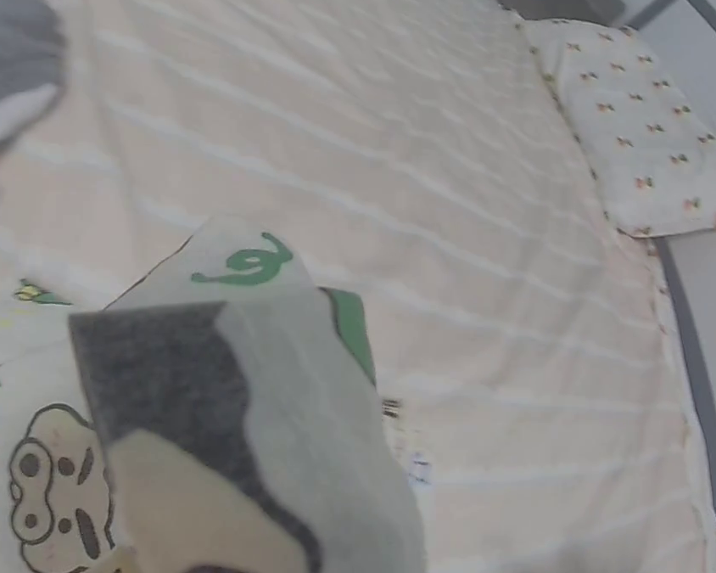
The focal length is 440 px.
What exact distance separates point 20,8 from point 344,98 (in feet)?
1.109

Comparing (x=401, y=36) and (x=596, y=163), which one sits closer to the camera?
(x=401, y=36)

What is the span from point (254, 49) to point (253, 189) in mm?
185

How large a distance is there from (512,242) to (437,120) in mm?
190

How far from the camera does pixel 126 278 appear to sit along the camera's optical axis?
0.831ft

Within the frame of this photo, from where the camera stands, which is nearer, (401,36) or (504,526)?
(504,526)

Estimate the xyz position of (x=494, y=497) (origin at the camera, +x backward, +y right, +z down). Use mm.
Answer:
(-389, 127, 193)

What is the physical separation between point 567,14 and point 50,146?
1.533 m

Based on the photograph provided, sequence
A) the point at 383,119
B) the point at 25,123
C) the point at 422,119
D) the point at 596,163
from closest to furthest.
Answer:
1. the point at 25,123
2. the point at 383,119
3. the point at 422,119
4. the point at 596,163

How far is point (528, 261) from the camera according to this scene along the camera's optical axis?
56.6 cm

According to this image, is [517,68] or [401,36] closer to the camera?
[401,36]

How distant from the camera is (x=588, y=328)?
0.597 m

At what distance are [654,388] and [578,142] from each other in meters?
0.518

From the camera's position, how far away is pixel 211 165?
329 millimetres

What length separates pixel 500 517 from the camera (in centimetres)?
38.5

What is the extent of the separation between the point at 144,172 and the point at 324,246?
157 mm

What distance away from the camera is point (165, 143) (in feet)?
1.019

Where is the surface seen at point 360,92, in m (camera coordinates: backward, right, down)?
(-0.488, 0.007, -0.226)

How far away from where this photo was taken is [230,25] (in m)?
0.406

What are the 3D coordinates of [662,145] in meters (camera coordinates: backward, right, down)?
(-0.843, 0.675, -0.279)

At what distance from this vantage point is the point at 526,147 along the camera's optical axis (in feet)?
2.352

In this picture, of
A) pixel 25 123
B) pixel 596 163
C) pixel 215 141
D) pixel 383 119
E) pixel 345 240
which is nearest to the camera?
pixel 25 123

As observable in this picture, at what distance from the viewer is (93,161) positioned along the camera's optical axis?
10.34 inches
